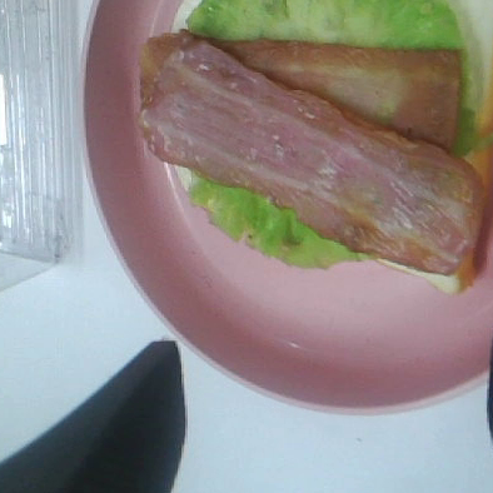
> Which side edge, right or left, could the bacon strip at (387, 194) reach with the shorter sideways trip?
right
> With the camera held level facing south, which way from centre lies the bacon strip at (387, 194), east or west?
west
